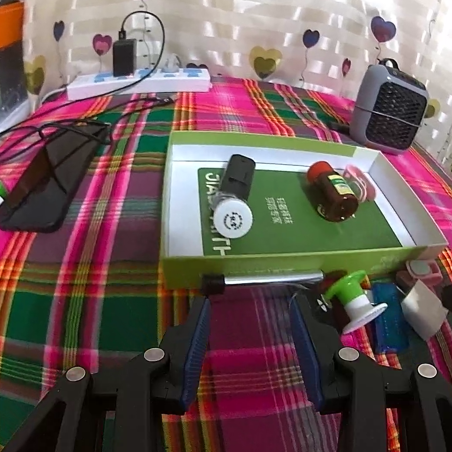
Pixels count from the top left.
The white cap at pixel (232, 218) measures 27 millimetres across.
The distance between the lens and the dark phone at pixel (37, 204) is 177 millimetres.
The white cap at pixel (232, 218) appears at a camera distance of 183 millimetres.
